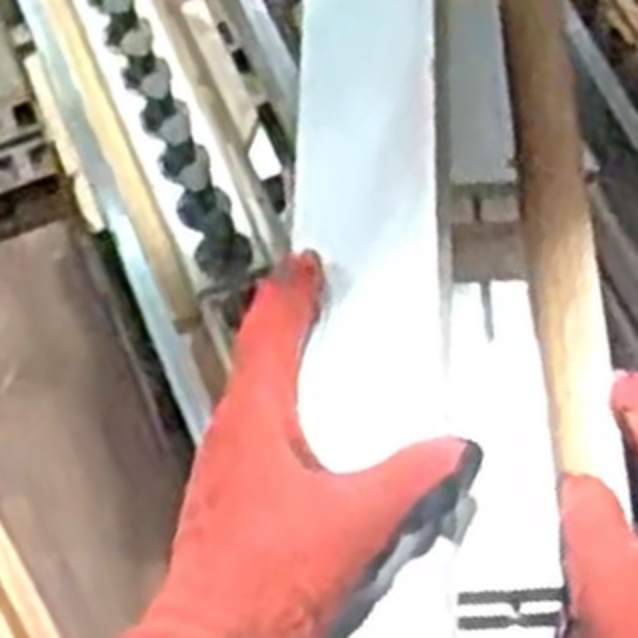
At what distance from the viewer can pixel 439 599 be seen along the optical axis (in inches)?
20.98

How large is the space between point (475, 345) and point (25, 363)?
0.778 metres

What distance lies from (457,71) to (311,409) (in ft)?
0.573

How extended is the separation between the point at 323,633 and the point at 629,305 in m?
0.357

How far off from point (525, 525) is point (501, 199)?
0.146 metres

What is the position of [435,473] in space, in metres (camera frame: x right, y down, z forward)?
(0.040, 0.052, 0.522)

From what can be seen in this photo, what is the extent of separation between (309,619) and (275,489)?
0.146 feet

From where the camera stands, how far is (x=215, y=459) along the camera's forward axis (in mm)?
533

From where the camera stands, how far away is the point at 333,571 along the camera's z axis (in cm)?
50.6

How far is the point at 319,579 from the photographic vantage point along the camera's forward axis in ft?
1.656

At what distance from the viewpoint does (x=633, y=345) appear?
0.813 meters

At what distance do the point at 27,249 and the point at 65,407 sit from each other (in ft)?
0.555

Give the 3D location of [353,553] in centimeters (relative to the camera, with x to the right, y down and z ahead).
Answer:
(1.1, 7.7, 50.8)

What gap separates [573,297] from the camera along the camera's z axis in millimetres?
611

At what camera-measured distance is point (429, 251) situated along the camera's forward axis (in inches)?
23.26

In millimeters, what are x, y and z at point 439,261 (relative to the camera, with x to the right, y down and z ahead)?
(46, -22, 590)

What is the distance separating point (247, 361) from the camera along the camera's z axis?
0.558m

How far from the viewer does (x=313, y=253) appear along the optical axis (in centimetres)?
60.8
